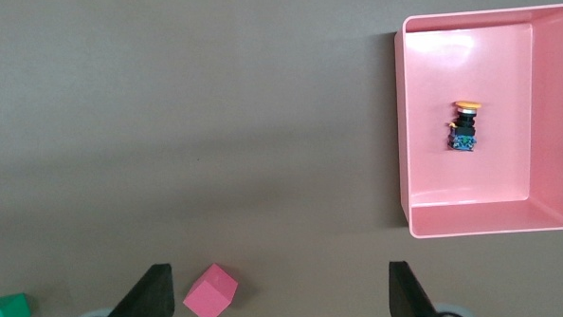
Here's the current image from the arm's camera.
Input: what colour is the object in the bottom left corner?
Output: green
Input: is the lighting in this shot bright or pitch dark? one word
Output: bright
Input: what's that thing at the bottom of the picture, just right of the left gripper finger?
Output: it's a small pink block.
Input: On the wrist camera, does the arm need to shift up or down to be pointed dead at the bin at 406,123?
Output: Up
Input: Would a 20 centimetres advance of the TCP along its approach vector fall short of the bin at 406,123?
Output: Yes
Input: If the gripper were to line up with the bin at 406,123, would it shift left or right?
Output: Right
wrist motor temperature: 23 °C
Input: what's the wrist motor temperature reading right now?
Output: 23 °C
